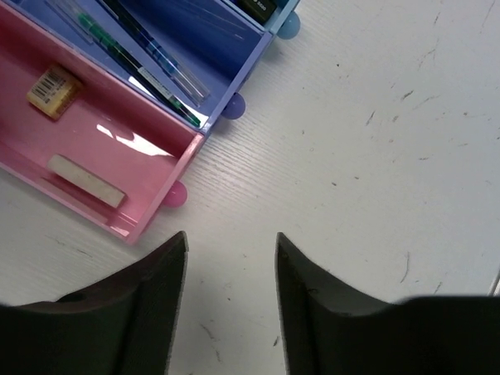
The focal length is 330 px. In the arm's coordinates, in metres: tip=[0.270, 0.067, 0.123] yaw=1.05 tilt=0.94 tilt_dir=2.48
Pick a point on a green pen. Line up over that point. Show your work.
Green pen: at (88, 26)
Where the gripper would land: (209, 229)
Error right in the picture: about -0.092 m
Error up in the picture: about 0.146 m
Picture right, in the arm's axes = (cos(yaw), sin(yaw)) = (cos(1.05), sin(1.05)) = (0.498, 0.867)
Picture up, in the arm's axes = (-sin(yaw), cos(yaw)) = (-0.867, 0.498)
Move = error right * picture right + error up * picture up = -0.092 * (0.498, 0.867) + 0.146 * (-0.867, 0.498) = (-0.172, -0.007) m
New position = tip + move = (0.270, 0.067) + (-0.172, -0.007) = (0.098, 0.060) m
Distance to move = sqrt((-0.172)^2 + (-0.007)^2) = 0.172 m
Lined up to begin with (within 0.02 m)? 0.172 >= 0.02, so no
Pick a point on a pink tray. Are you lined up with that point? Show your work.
Pink tray: at (112, 132)
Where the gripper would land: (209, 229)
Error right in the picture: about -0.075 m
Error up in the picture: about 0.072 m
Picture right, in the arm's axes = (cos(yaw), sin(yaw)) = (cos(1.05), sin(1.05)) = (0.498, 0.867)
Picture up, in the arm's axes = (-sin(yaw), cos(yaw)) = (-0.867, 0.498)
Move = error right * picture right + error up * picture up = -0.075 * (0.498, 0.867) + 0.072 * (-0.867, 0.498) = (-0.100, -0.029) m
New position = tip + move = (0.270, 0.067) + (-0.100, -0.029) = (0.170, 0.038) m
Distance to move = sqrt((-0.100)^2 + (-0.029)^2) = 0.104 m
Lined up (within 0.02 m)? 0.104 >= 0.02, so no
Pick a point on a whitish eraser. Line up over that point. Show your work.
Whitish eraser: at (60, 165)
Where the gripper would land: (209, 229)
Error right in the picture: about -0.104 m
Error up in the picture: about 0.043 m
Picture right, in the arm's axes = (cos(yaw), sin(yaw)) = (cos(1.05), sin(1.05)) = (0.498, 0.867)
Picture up, in the arm's axes = (-sin(yaw), cos(yaw)) = (-0.867, 0.498)
Move = error right * picture right + error up * picture up = -0.104 * (0.498, 0.867) + 0.043 * (-0.867, 0.498) = (-0.089, -0.069) m
New position = tip + move = (0.270, 0.067) + (-0.089, -0.069) = (0.181, -0.002) m
Distance to move = sqrt((-0.089)^2 + (-0.069)^2) = 0.113 m
Lined up to begin with (within 0.02 m)? 0.113 >= 0.02, so no
